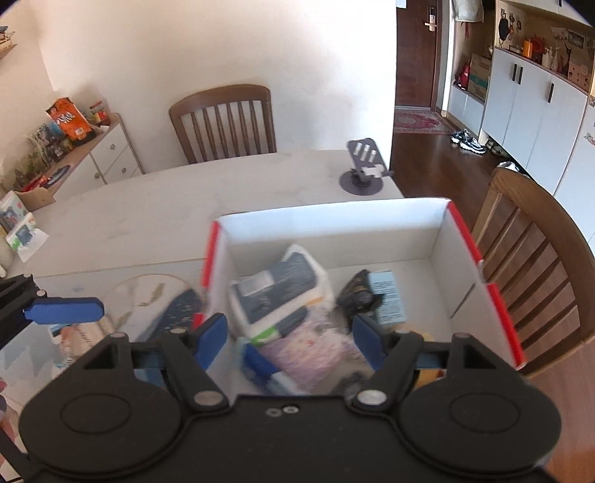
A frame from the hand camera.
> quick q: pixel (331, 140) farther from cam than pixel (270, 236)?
Yes
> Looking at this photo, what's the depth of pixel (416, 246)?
333 millimetres
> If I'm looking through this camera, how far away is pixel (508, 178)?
454 millimetres
